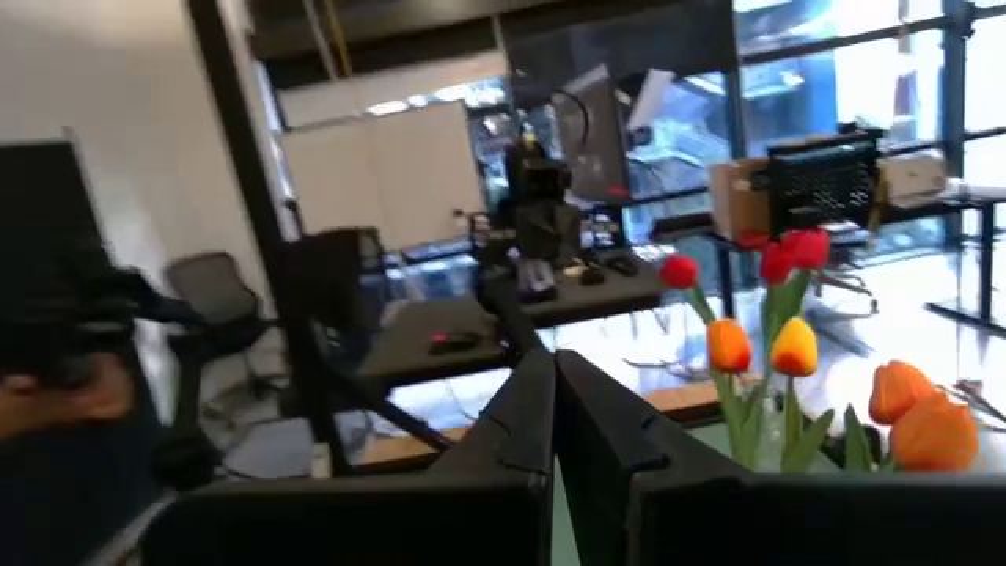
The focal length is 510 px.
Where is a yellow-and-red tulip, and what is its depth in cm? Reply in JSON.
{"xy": [794, 348], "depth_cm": 39.0}
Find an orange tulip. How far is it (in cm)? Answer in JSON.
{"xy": [903, 385], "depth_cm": 30.8}
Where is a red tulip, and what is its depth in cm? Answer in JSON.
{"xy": [679, 272], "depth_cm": 66.9}
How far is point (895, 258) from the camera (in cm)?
361.0
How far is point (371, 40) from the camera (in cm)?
343.1
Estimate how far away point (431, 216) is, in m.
3.41
